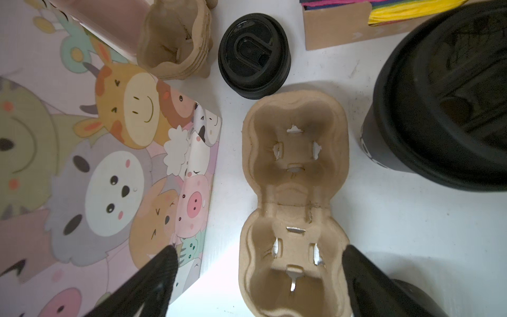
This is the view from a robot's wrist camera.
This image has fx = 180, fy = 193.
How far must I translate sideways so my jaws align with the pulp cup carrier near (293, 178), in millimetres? Right 39 mm.
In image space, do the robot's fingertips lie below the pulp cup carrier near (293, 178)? Yes.
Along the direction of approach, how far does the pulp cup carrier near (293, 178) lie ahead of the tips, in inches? 4 in.
